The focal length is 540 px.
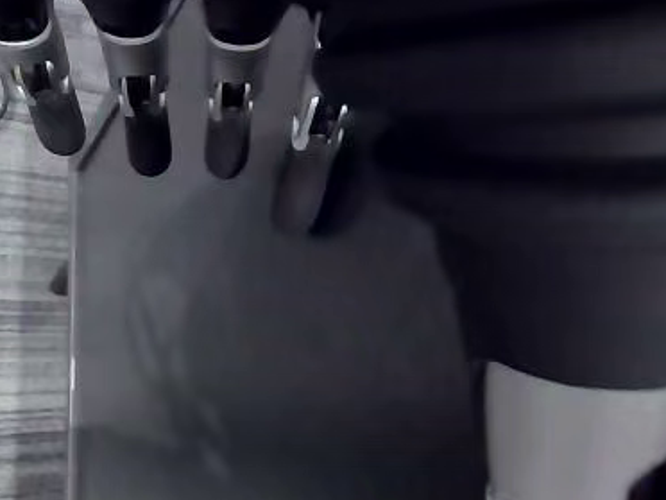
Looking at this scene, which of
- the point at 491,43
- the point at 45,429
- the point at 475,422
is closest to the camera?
the point at 491,43

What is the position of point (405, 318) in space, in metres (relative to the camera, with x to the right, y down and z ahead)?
(0.015, 0.015, 0.123)

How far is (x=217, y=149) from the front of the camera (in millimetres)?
156

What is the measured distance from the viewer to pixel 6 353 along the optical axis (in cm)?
51.8

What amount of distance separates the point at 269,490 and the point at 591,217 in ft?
0.46

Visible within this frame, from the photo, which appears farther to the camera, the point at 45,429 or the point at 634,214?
the point at 45,429

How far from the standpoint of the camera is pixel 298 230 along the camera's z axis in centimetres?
15.7

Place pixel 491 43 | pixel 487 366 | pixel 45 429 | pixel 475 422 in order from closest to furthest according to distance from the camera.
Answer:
pixel 491 43 < pixel 487 366 < pixel 475 422 < pixel 45 429

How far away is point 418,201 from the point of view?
64 millimetres

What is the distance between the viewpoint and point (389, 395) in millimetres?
125

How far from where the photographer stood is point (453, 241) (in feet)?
0.21

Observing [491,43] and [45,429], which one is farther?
[45,429]

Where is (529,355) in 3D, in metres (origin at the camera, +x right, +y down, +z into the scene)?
(0.022, 0.012, 0.066)

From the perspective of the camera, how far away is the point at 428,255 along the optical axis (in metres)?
0.12

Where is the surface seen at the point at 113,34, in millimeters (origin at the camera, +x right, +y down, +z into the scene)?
(-50, -49, 117)

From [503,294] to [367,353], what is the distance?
7.1 cm

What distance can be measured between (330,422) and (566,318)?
0.302 feet

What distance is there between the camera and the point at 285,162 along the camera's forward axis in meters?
0.17

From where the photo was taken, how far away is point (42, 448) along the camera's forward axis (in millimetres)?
526

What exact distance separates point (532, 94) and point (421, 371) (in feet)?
0.25

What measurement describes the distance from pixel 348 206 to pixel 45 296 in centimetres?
50.8

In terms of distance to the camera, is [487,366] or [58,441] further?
[58,441]

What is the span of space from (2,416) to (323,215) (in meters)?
0.52
